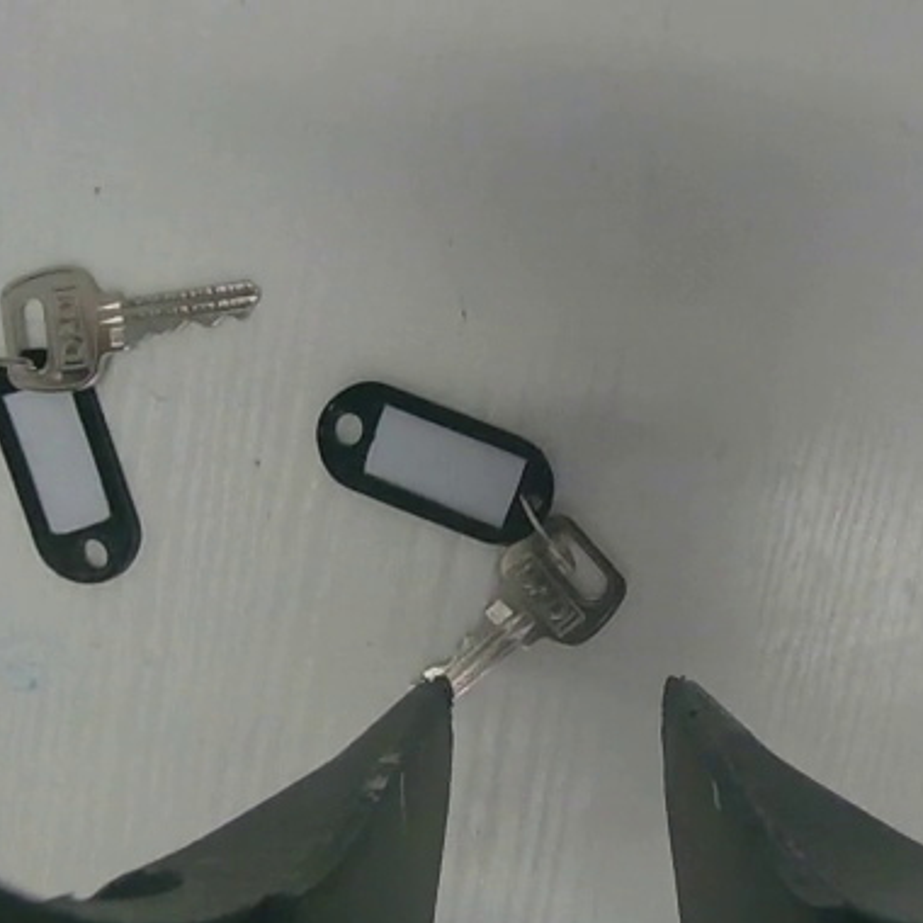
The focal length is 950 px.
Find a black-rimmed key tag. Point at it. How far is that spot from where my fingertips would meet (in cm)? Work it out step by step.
Where the fingertips would meet: at (555, 703), depth ~ 14.9 cm
Black-rimmed key tag: at (433, 462), depth ~ 18.7 cm
Ahead = object depth - fingertip depth = 18.7 - 14.9 = 3.8 cm
Right of the fingertips ~ -2.4 cm
Down from the fingertips ~ -4.3 cm
Distance = sqrt(ahead**2 + right**2 + down**2) = sqrt(3.8**2 + (-2.4)**2 + (-4.3)**2) = 6.2 cm
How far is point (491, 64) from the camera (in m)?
0.173
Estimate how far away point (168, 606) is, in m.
0.199
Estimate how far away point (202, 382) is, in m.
0.190
